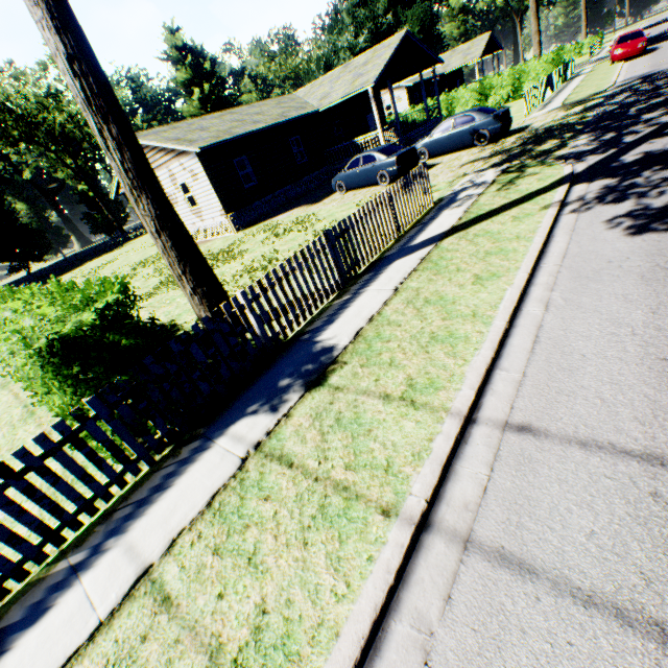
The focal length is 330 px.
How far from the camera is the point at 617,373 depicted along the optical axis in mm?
3346

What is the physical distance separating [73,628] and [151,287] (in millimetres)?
14130

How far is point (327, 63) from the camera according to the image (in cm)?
6066

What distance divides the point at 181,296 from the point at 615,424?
1201 centimetres

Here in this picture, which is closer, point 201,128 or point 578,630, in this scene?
point 578,630

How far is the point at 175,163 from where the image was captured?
1877cm

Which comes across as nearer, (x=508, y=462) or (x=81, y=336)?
(x=508, y=462)

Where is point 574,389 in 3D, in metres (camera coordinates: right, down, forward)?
(2.42, 0.56, 3.36)

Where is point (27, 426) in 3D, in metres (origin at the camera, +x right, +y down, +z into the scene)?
(-6.51, 1.96, 7.10)

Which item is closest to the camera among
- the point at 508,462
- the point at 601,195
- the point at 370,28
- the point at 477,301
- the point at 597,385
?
the point at 508,462

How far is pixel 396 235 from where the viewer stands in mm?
8914

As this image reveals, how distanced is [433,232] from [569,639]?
7643mm

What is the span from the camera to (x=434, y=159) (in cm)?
1766

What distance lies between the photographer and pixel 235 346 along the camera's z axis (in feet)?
17.7

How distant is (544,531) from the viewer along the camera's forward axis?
8.07ft

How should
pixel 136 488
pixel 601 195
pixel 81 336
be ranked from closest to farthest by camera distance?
pixel 81 336, pixel 136 488, pixel 601 195

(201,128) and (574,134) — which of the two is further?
(201,128)

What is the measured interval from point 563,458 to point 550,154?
11.4 m

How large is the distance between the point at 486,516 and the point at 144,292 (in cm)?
1552

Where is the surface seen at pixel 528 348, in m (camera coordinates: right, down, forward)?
(2.36, 0.17, 4.05)

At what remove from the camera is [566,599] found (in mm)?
2121

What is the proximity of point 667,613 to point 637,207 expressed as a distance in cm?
665

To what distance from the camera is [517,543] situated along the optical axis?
8.07 feet
